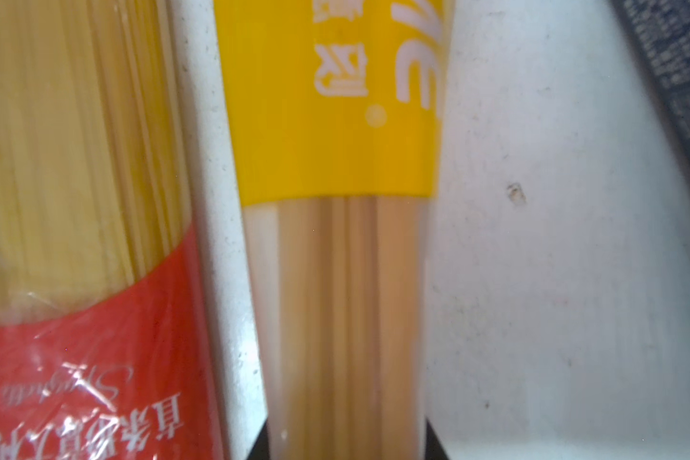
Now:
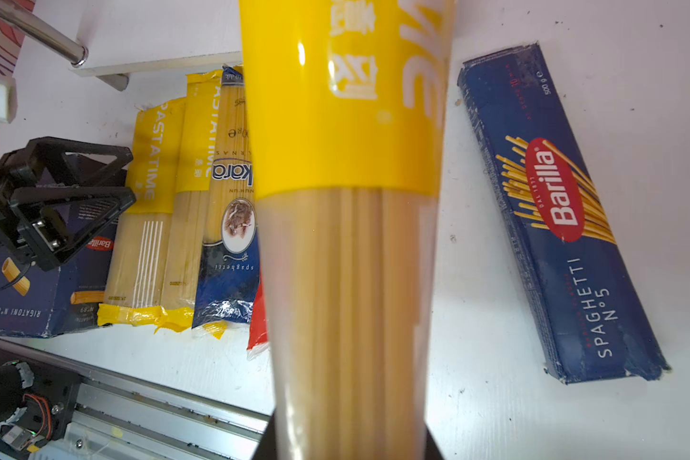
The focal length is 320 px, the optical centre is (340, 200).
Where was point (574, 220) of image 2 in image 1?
out of view
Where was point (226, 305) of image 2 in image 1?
out of view
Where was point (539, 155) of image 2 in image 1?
out of view
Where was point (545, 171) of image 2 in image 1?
out of view
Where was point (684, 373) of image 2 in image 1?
out of view
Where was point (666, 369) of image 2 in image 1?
out of view
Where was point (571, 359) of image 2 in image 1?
out of view
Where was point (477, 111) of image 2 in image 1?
out of view
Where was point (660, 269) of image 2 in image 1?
out of view
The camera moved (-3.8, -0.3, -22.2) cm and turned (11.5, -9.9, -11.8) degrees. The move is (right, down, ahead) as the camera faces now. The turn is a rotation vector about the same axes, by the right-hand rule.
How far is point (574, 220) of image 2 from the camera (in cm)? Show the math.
Same point in image 1: out of view, so can't triangulate
Depth: about 25.3 cm
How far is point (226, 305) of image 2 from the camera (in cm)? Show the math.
Same point in image 1: out of view, so can't triangulate
Depth: about 33.4 cm
